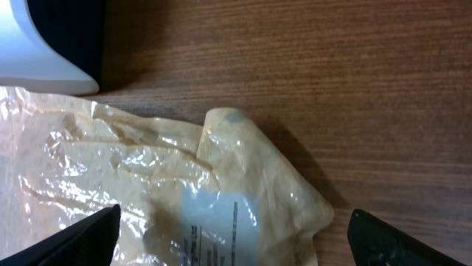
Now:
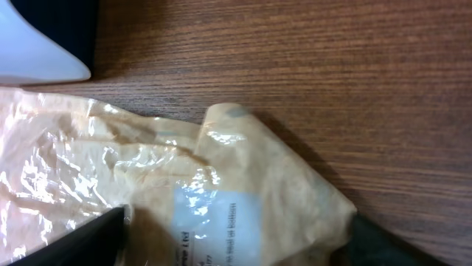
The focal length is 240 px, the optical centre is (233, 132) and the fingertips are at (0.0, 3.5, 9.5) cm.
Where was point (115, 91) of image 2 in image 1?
[120, 102]
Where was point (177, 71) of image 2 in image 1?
[175, 84]
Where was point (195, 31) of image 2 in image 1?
[189, 50]
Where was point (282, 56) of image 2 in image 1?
[263, 71]
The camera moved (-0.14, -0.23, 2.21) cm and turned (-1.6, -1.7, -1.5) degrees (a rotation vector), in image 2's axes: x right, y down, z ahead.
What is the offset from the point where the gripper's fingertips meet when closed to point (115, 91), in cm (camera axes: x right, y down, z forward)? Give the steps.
Match in image 1: (120, 102)
Lens distortion: small
With the camera's turn undone = (120, 102) rotated by (1.6, 1.7, 1.5) degrees = (129, 93)
Disparity in x = 129 - 115 = 14 px
Pixels from centre = 129 - 233 = -104 px
Depth = (focal length * move right - pixels from centre * move ahead) / disparity = (240 * (-0.14) - (-104) * 2.21) / 14 = (-33.6 - (-229.84)) / 14 = 196.24 / 14 = 14.0 cm
Right of the camera = (x - centre x) * depth / focal length = (115 - 233) * 14.0 / 240 = -6.9 cm
Down from the camera = (y - centre y) * depth / focal length = (91 - 132) * 14.0 / 240 = -2.4 cm
Offset = (right, down, depth) - fingertips = (-6.9, -2.4, 14.0) - (0.0, 3.5, 9.5) = (-6.9, -5.9, 4.5) cm
Would closing now pinch that exact spot? no
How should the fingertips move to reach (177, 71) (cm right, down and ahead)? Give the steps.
Match in image 1: (175, 84)
Lens distortion: small
With the camera's turn undone = (175, 84) rotated by (1.6, 1.7, 1.5) degrees = (184, 76)
Disparity in x = 184 - 177 = 7 px, too small to triangulate
Depth by eye ≈ 12.9 cm
Right of the camera = (x - centre x) * depth / focal length = (177 - 233) * 12.9 / 240 = -3.0 cm
Down from the camera = (y - centre y) * depth / focal length = (71 - 132) * 12.9 / 240 = -3.3 cm
Offset = (right, down, depth) - fingertips = (-3.0, -3.3, 12.9) - (0.0, 3.5, 9.5) = (-3.0, -6.8, 3.4) cm
Would closing now pinch that exact spot? no
